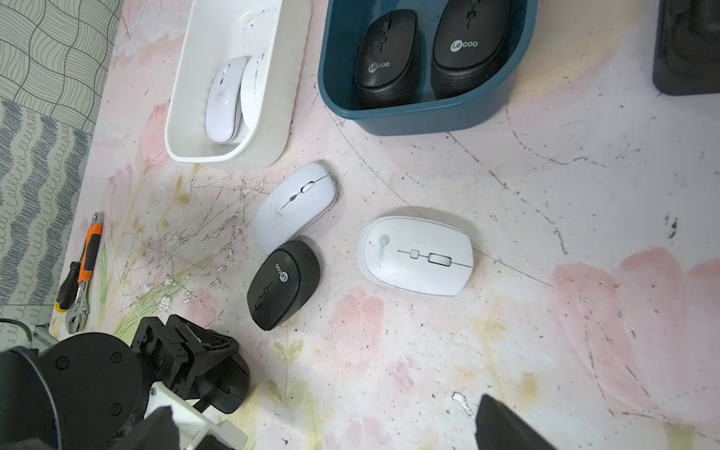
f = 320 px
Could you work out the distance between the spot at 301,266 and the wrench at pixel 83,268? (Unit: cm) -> 47.8 cm
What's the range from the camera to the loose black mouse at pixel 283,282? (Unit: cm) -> 30.3 cm
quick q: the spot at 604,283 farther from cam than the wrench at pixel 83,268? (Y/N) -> N
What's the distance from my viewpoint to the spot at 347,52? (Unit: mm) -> 320 mm
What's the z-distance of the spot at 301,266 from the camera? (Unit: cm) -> 30.3 cm
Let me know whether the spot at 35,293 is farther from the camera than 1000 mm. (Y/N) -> N
